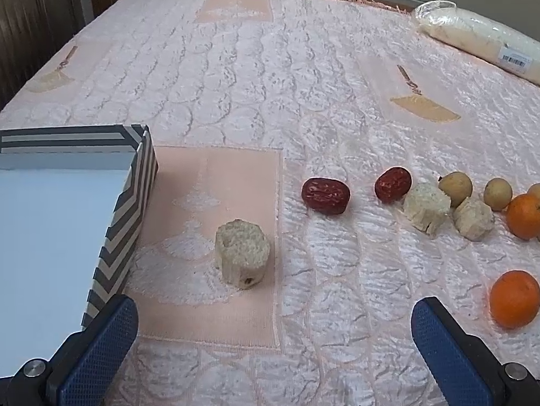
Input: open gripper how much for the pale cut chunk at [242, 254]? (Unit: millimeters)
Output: approximately 26 mm
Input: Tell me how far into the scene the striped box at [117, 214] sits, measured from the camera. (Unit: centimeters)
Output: approximately 14 cm
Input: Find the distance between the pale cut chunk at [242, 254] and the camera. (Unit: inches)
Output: approximately 6 in
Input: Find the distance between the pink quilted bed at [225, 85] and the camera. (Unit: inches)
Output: approximately 11 in
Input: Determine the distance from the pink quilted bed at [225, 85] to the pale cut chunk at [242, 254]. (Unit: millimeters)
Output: approximately 179 mm
